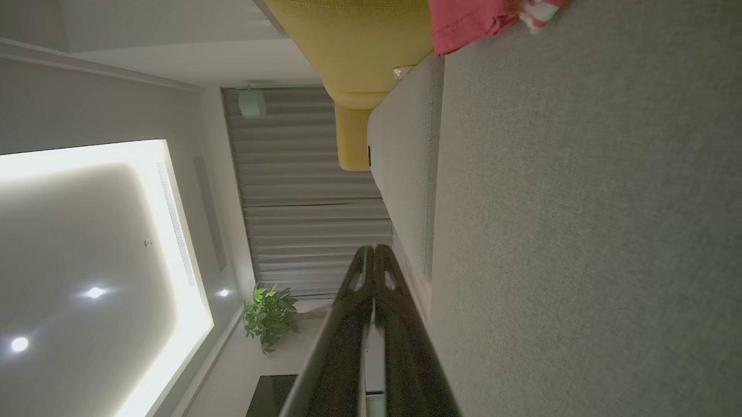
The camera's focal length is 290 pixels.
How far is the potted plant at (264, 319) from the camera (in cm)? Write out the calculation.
Physical span ≈ 60.7 cm
Edge pixels: (245, 322), (295, 316)
Span in pixels = √((295 - 245)² + (322 - 316)²) = 50 px
Depth = focal length × physical span / span in pixels = 290 × 60.7 / 50 = 352.1 cm
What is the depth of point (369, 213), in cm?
407.2
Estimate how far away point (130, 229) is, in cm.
231.8
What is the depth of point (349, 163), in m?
2.942
